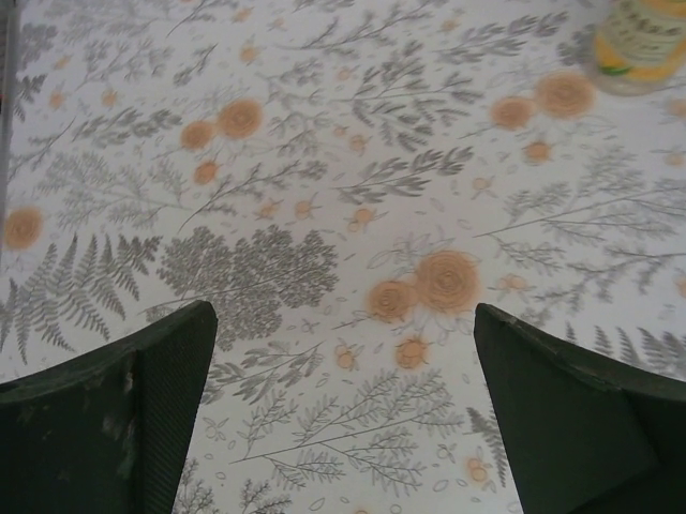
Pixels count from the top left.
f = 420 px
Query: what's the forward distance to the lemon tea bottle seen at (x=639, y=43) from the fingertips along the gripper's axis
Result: About 20.2 cm.
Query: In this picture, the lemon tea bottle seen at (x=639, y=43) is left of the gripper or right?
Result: Right for the lemon tea bottle seen at (x=639, y=43).
